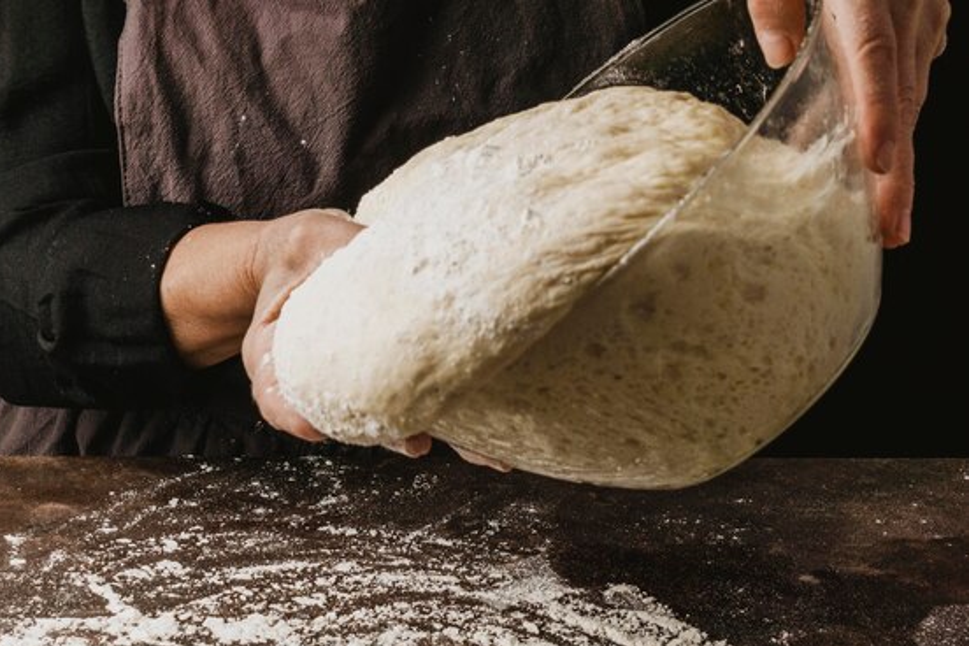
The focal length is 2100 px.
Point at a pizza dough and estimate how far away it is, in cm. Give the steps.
Position in the image: (543, 309)
Endpoints: (279, 336), (869, 257)
Size in the image = √((869 - 279)² + (336 - 257)²) = 595 px
Real size ≈ 29.0 cm
Distance from the camera = focal length · real size / size in the image = 2100 · 29.0 / 595 = 102.4 cm
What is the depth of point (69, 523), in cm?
143.2
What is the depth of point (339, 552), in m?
1.38
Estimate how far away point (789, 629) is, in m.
1.28
